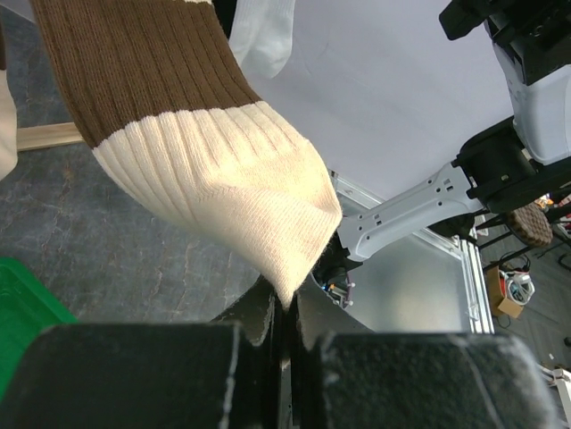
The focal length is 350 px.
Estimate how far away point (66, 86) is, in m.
0.123
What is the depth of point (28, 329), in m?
0.410
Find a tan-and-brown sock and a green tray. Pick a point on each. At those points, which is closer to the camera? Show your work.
Tan-and-brown sock: pixel (163, 105), depth ≈ 12.2 cm
Green tray: pixel (30, 308), depth ≈ 41.6 cm
Compare the depths: 12.2 < 41.6
Answer: tan-and-brown sock
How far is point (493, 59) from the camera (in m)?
0.608
